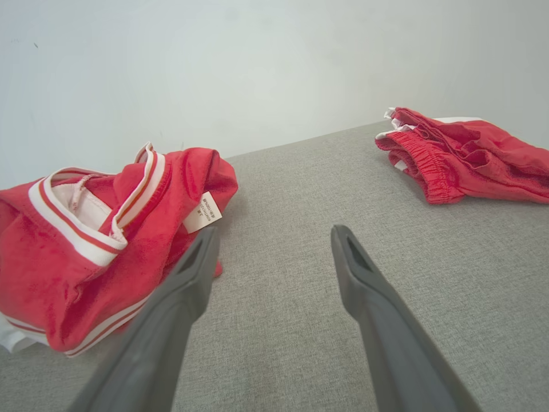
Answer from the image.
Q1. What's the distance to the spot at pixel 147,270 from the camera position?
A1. Estimated at 20 cm.

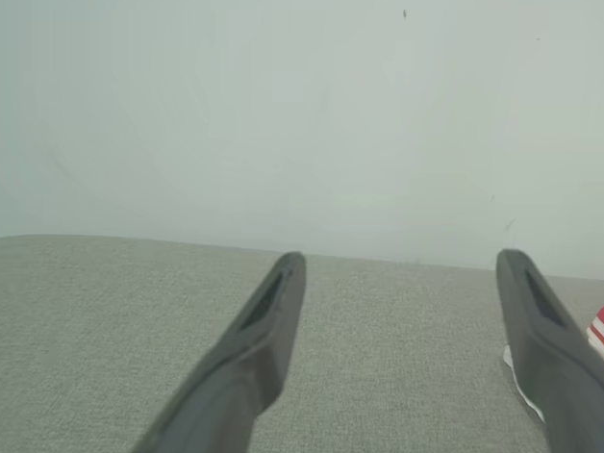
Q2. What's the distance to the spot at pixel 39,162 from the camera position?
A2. Estimated at 65 cm.

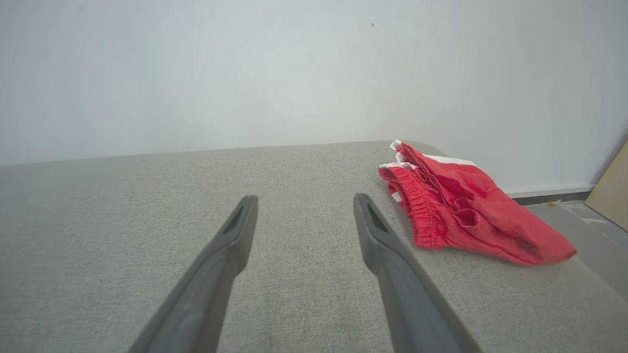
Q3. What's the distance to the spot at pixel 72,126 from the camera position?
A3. Estimated at 53 cm.

